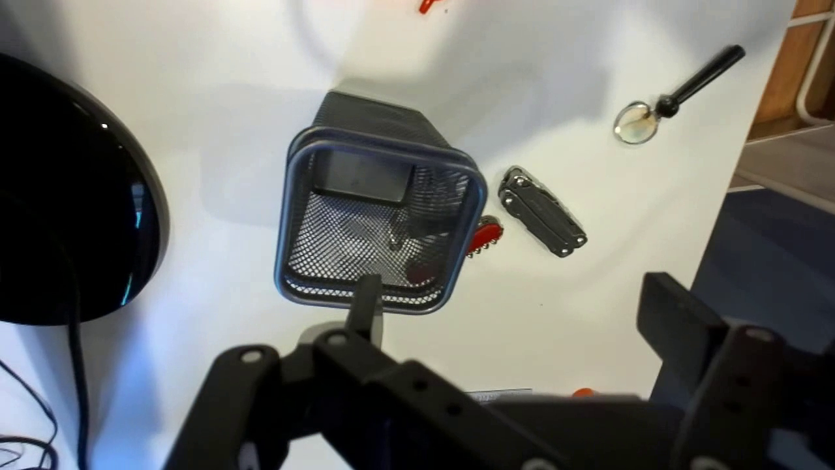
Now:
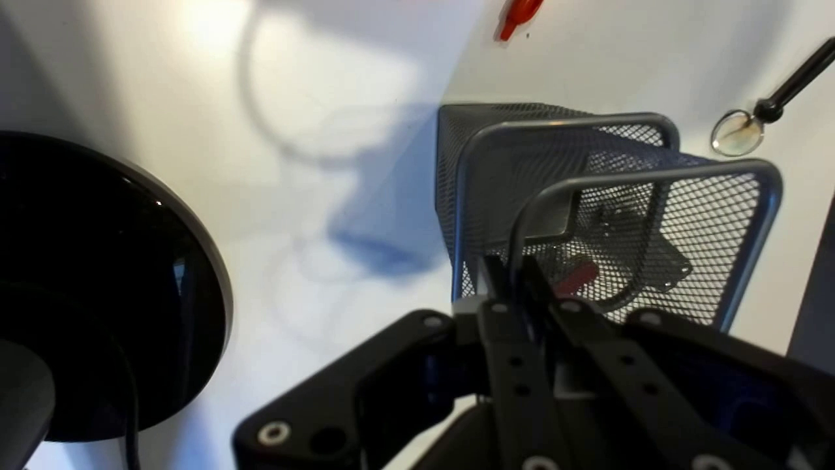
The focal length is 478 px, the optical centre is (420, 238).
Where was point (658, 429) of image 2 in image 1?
on the gripper
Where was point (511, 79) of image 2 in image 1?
[430, 50]
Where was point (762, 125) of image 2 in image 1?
[658, 119]
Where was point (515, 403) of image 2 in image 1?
on the gripper
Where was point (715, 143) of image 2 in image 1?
[617, 129]
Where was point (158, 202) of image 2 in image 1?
[102, 124]
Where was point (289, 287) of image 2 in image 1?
[221, 214]
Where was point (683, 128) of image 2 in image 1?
[589, 113]
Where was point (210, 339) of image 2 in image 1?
[146, 251]
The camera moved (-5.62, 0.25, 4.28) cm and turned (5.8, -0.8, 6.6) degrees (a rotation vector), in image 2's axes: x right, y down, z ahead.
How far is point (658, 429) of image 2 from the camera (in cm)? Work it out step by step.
Same point in image 1: it moves with the camera, so can't triangulate
Estimated depth ≈ 7.7 cm
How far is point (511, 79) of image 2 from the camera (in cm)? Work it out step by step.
Same point in image 1: (430, 50)
Lens distortion: small
With the camera's turn undone = (430, 50) rotated by (-5.8, 0.8, -6.6) degrees = (418, 104)
Shift in x = 418 - 511 = -93 px
Pixels from centre = 418 - 420 = -2 px
Depth = (focal length · move right - pixels from centre · move ahead) / shift = (478 · (-5.62) - (-2) · 4.28) / (-93) = (-2686.36 - (-8.56)) / (-93) = -2677.8 / (-93) = 28.8 cm
